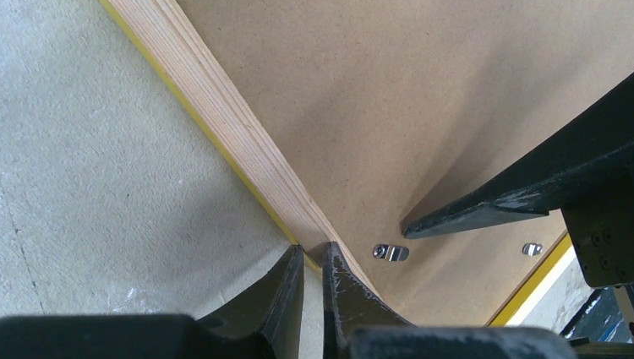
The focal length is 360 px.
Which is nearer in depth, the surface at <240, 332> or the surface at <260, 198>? surface at <240, 332>
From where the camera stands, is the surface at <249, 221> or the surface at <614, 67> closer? surface at <249, 221>
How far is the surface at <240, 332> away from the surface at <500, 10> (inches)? 8
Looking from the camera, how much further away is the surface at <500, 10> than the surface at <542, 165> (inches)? 2
